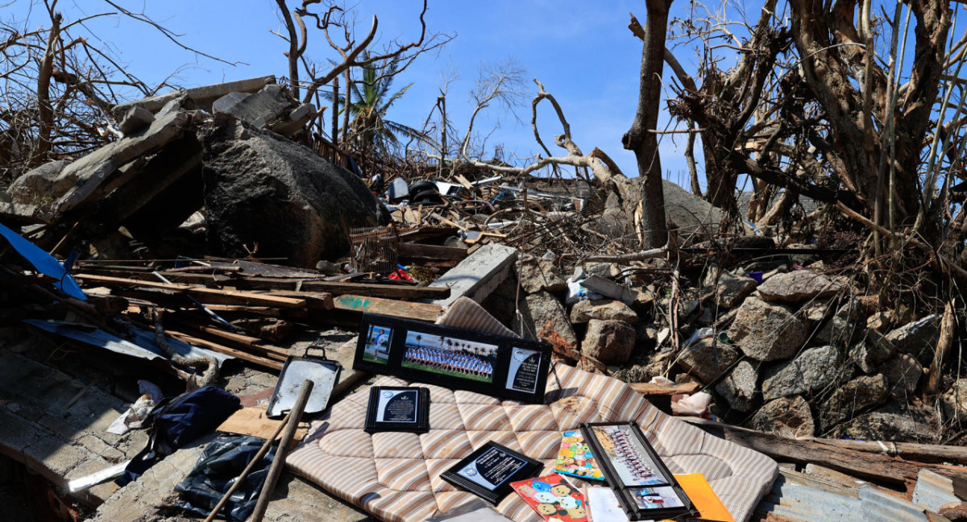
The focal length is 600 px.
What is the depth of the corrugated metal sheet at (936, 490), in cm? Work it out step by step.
Edges: (914, 486), (960, 500)
Actual size ≈ 25.0 cm
Size in pixels = √((960 − 914)² + (500 − 486)²) = 48 px
Depth = focal length × actual size ÷ size in pixels = 600 × 25.0 ÷ 48 = 312.5 cm
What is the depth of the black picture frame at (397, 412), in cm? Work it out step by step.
Edges: (366, 410), (429, 410)
Actual size ≈ 36.6 cm
Size in pixels = 429 − 366 = 63 px
Depth = focal length × actual size ÷ size in pixels = 600 × 36.6 ÷ 63 = 348.6 cm
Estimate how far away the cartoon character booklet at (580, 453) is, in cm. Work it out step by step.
Edges: (554, 471), (601, 471)
Actual size ≈ 24.0 cm
Size in pixels = 601 − 554 = 47 px
Depth = focal length × actual size ÷ size in pixels = 600 × 24.0 ÷ 47 = 306.4 cm
